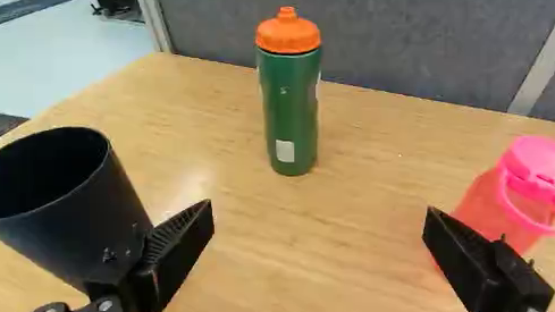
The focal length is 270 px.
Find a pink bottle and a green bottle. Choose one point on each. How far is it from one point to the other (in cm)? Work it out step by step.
Pink bottle: at (513, 201), depth ~ 20.4 cm
Green bottle: at (291, 110), depth ~ 32.6 cm
Gap in the image plane ~ 20.0 cm
Depth gap = 32.6 - 20.4 = 12.2 cm
Distance = sqrt(gap in the image plane**2 + depth gap**2) = sqrt(20.0**2 + 12.2**2) = 23.4 cm
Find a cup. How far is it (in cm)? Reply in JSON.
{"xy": [52, 205], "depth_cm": 16.2}
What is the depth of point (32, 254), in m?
0.181
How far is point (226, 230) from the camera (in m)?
0.339
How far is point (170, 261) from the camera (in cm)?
13.1
